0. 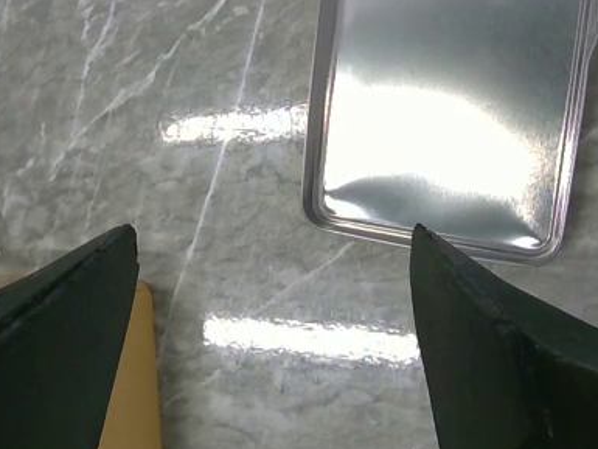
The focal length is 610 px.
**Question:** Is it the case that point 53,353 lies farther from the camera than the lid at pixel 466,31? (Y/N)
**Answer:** N.

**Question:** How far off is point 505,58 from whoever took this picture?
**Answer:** 26.3 cm.

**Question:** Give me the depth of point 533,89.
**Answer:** 26.0 cm.

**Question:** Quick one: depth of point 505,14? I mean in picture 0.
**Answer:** 26.0 cm.

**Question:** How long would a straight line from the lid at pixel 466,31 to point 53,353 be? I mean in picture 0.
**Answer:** 23.0 cm.

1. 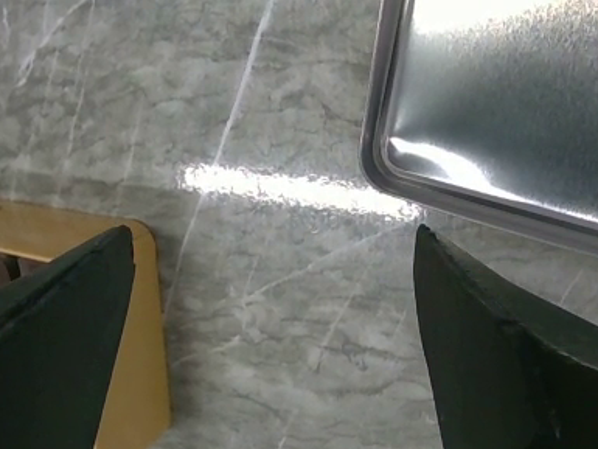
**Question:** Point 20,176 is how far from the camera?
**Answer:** 30.5 cm.

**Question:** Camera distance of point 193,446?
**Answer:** 31.2 cm.

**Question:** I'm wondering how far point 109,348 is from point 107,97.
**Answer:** 16.5 cm.

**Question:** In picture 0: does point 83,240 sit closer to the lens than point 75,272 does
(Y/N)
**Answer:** N.

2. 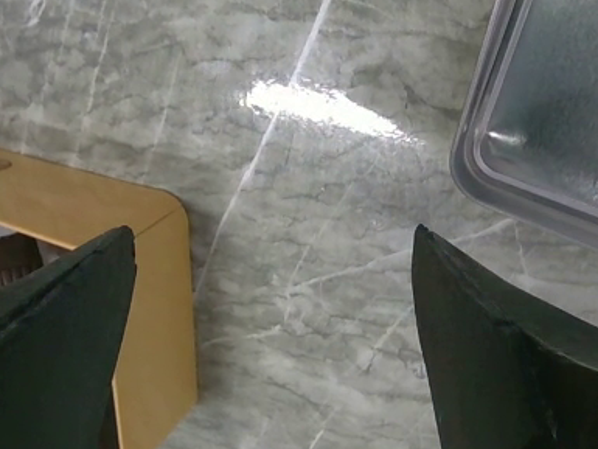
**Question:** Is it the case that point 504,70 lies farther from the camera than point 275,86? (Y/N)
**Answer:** N.

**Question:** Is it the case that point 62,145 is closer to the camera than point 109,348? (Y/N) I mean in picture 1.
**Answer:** N.

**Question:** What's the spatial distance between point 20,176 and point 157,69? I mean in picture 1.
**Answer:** 10.6 cm.

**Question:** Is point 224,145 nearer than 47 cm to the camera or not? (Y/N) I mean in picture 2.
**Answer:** Y.

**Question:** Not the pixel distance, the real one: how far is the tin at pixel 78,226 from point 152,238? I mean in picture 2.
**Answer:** 2.7 cm.

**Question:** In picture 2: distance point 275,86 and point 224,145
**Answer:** 3.3 cm.

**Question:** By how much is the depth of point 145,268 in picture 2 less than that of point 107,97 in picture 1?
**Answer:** 4.1 cm.

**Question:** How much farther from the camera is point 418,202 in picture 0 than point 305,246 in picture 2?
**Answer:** 5.8 cm.

